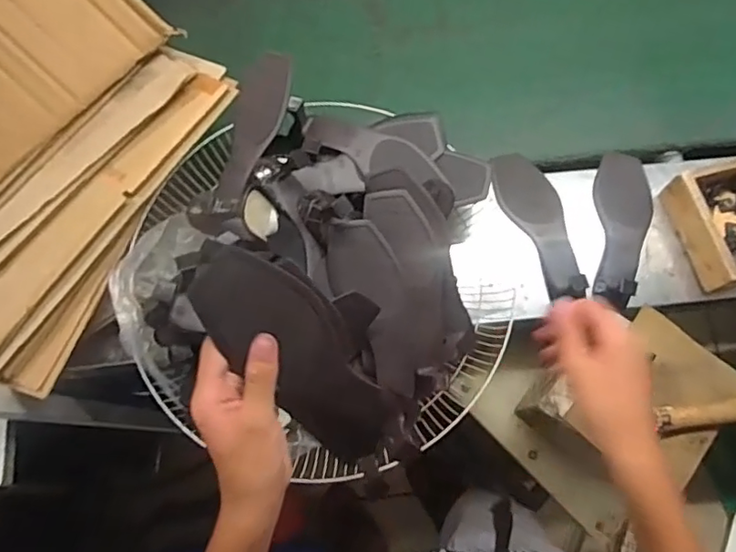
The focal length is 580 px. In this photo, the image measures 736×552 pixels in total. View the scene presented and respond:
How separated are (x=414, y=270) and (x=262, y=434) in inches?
11.01

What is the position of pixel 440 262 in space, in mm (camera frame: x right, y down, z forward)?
(81, -15, 633)

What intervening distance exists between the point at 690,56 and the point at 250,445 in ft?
2.88

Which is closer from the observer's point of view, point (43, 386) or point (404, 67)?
point (43, 386)

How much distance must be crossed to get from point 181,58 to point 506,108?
17.47 inches

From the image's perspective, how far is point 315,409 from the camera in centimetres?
47.8

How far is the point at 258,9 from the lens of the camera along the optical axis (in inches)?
34.87

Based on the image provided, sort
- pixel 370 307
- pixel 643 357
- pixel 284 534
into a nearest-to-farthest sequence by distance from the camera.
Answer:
1. pixel 643 357
2. pixel 370 307
3. pixel 284 534

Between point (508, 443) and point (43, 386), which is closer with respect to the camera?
point (43, 386)

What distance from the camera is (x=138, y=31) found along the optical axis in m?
0.69

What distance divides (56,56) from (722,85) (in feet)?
3.02

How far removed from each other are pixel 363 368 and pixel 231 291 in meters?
0.27

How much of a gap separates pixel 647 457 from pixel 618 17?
2.385ft

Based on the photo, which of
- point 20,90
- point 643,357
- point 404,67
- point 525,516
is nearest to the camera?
point 643,357

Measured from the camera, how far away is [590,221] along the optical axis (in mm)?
751

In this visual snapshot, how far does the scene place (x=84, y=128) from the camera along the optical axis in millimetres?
686

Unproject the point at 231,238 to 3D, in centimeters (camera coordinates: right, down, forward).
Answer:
(-13.7, -3.8, 59.1)

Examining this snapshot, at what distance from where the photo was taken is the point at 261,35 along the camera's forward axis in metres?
0.87

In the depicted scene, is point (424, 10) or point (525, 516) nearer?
point (525, 516)

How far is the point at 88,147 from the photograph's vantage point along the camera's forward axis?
68.1 cm

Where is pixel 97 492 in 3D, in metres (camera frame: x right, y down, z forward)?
(-0.559, 0.448, 1.228)

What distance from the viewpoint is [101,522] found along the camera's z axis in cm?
124.1

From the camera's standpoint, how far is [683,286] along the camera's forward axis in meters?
0.72
